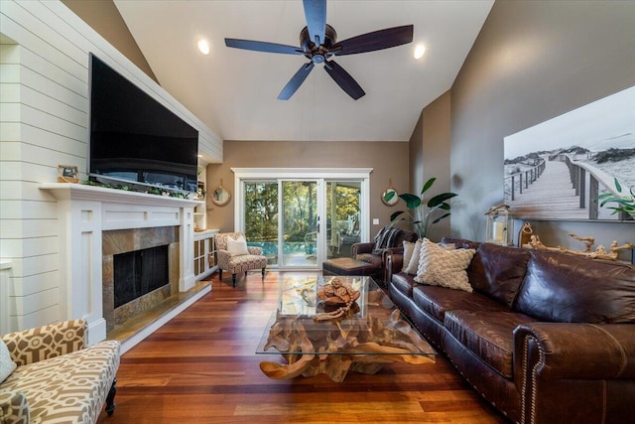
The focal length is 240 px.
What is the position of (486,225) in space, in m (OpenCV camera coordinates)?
(2.25, 0.18, 3.20)

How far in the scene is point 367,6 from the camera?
3064 millimetres

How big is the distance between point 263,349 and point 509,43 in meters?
4.12

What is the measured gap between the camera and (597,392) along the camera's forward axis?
46.8 inches

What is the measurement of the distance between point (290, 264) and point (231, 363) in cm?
330

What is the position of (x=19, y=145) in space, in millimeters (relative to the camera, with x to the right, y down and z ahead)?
(-2067, -461, 1673)

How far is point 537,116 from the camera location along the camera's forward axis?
2.54 m

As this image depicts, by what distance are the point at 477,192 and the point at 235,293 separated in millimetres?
3925

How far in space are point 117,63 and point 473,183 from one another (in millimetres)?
4681

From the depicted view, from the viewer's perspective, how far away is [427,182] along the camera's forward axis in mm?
4207

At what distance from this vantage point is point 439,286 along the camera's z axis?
8.22ft

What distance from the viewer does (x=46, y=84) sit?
1838mm

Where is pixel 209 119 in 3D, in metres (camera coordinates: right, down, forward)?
(-2.08, -1.78, 4.66)

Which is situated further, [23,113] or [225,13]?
[225,13]

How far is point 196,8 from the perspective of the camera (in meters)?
3.09

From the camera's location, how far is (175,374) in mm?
1871

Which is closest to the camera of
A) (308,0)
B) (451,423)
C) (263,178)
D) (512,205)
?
(451,423)

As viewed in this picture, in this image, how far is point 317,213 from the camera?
5281 millimetres

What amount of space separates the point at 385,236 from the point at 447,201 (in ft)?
4.22

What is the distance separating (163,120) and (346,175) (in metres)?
3.44

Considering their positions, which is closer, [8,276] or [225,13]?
[8,276]

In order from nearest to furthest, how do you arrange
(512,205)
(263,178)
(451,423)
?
(451,423) < (512,205) < (263,178)

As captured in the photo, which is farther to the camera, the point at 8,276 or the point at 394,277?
the point at 394,277
